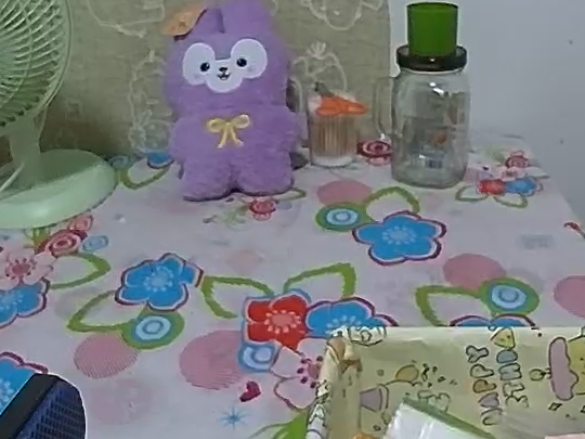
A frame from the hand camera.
<question>Someone faces the lens and wants the purple plush. Starting from the green lid, which way should they reach, their right or left?</question>
<answer>right</answer>
<question>Slicing the image top to bottom at a point between the purple plush and the green lid, would the purple plush be in the left or right half?</question>
<answer>left</answer>
<question>Would a gripper nudging the box at pixel (511, 382) straight to the image's vertical midline push it right or left?</question>
<answer>left</answer>
